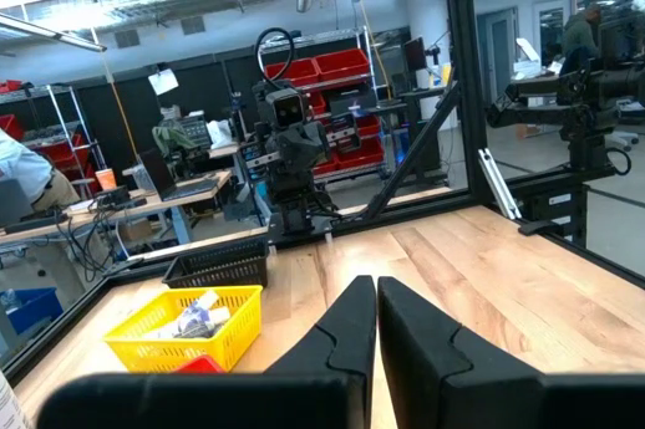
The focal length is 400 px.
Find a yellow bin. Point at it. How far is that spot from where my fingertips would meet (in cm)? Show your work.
Where the fingertips would meet: at (377, 298), depth ≈ 11.0 cm
Yellow bin: at (146, 355), depth ≈ 42.4 cm
Forward = object depth - fingertip depth = 42.4 - 11.0 = 31.4 cm
Right of the fingertips ≈ -21.5 cm
Down from the fingertips ≈ 11.5 cm
Total distance = √(forward² + right² + down²) = √(31.4² + (-21.5)² + 11.5²) = 39.8 cm
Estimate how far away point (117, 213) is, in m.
1.93
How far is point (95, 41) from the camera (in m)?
3.91
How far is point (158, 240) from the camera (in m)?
3.37
